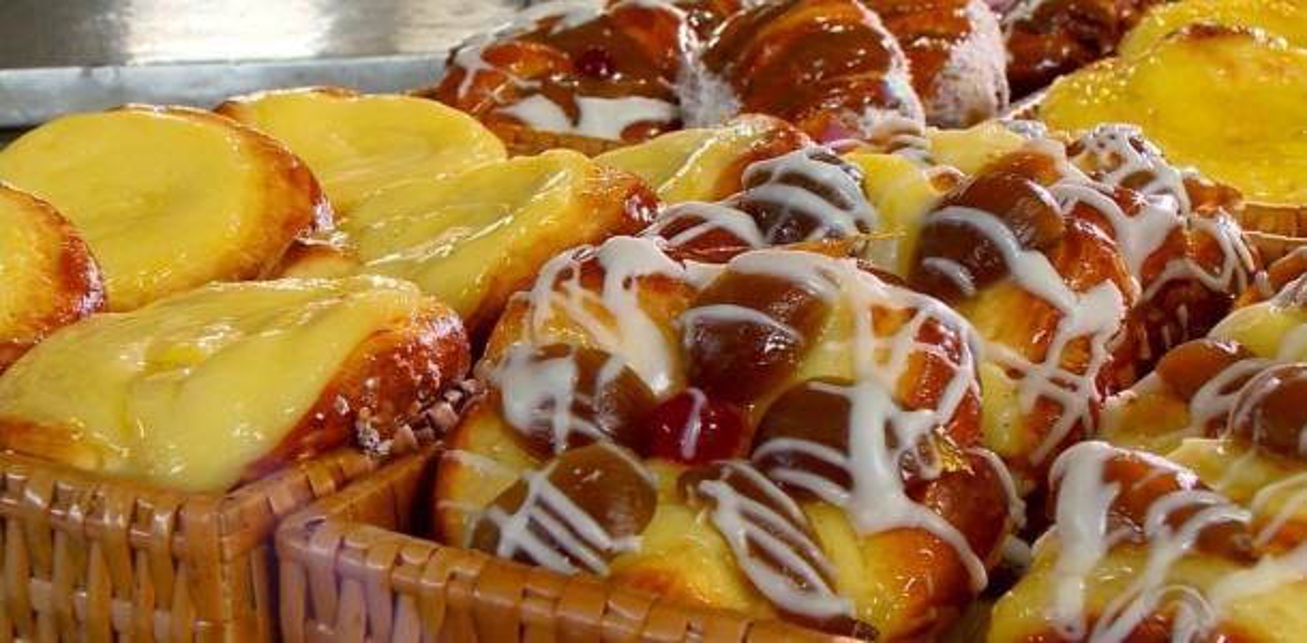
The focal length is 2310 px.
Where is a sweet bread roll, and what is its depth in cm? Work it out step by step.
Pixel: (483, 228)
Edges: (281, 271), (650, 193)
Apparent size = sqrt((650 - 281)^2 + (271 - 193)^2) = 377 px
Real size ≈ 9.7 cm
Depth = focal length * real size / apparent size = 2310 * 9.7 / 377 = 59.4 cm
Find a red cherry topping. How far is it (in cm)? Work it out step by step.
Pixel: (697, 429)
Edges: (650, 427), (744, 429)
Apparent size = sqrt((744 - 650)^2 + (429 - 427)^2) = 94 px
Real size ≈ 2.0 cm
Depth = focal length * real size / apparent size = 2310 * 2.0 / 94 = 49.1 cm
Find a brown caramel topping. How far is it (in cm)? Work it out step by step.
Pixel: (571, 511)
Edges: (470, 545), (652, 483)
Apparent size = sqrt((652 - 470)^2 + (545 - 483)^2) = 192 px
Real size ≈ 3.9 cm
Depth = focal length * real size / apparent size = 2310 * 3.9 / 192 = 46.9 cm
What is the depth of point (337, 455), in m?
0.501
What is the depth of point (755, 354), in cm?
47.8
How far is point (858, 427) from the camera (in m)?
0.464
